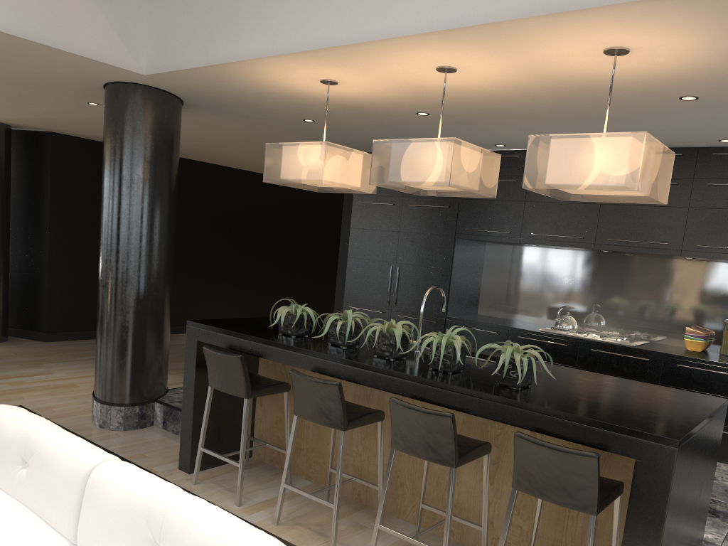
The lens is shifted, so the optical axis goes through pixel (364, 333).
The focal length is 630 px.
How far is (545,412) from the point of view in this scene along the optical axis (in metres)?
2.75

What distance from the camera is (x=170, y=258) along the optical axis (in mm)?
5329

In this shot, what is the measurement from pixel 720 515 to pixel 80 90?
18.9 ft

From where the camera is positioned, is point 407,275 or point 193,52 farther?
point 407,275

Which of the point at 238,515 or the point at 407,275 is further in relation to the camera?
the point at 407,275

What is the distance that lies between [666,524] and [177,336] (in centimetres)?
838

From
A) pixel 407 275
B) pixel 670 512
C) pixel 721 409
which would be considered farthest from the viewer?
pixel 407 275

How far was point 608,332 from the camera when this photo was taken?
6265mm

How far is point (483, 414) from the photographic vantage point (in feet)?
9.64

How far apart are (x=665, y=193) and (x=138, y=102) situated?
378 centimetres

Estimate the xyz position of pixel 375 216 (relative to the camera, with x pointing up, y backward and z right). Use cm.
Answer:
(132, -712, 12)

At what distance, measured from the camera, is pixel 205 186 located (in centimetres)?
998

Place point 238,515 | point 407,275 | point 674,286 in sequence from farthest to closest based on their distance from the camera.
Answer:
point 407,275, point 674,286, point 238,515

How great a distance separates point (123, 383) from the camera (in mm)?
5096

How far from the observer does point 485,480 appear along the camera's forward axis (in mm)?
3311

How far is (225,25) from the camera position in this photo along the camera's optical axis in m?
3.92

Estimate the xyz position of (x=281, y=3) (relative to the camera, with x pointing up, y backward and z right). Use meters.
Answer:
(1.90, -3.62, -0.48)

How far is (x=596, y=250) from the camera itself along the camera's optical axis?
604 cm

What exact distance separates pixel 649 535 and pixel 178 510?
5.97 ft

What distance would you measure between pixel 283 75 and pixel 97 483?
9.52 ft

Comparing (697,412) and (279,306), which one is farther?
(279,306)

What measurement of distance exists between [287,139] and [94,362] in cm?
348

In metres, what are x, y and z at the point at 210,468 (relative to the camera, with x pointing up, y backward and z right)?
(-0.98, -4.52, -1.10)
